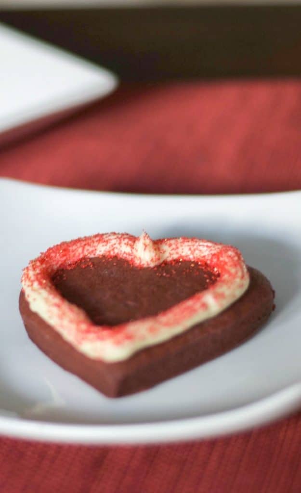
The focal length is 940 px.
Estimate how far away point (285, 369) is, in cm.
25.3
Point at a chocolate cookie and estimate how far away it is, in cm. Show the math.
Location: (140, 302)
Endpoints: (23, 317), (272, 298)
Span in the image = sqrt((272 - 23)^2 + (317 - 298)^2) = 250 px
Real span: about 6.9 cm
Depth = focal length * real span / span in the image = 940 * 6.9 / 250 = 25.9 cm
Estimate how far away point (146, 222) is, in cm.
32.4
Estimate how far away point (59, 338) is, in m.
0.26
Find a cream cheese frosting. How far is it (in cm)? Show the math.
Location: (140, 258)
Endpoints: (27, 301), (248, 278)
Span in the image = sqrt((248 - 27)^2 + (301 - 278)^2) = 222 px
Real span: about 6.3 cm
Depth = focal length * real span / span in the image = 940 * 6.3 / 222 = 26.7 cm
